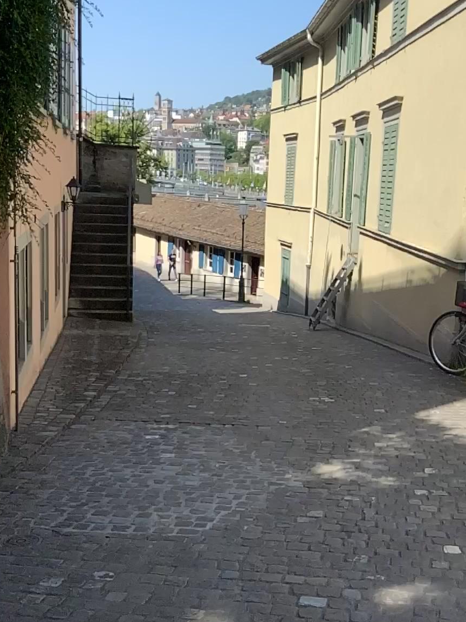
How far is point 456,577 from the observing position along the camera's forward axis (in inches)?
143

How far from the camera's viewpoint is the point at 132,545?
4.02 meters

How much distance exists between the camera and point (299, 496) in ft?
15.8

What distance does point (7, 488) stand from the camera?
4.85 m

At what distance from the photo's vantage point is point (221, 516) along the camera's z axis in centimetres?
445
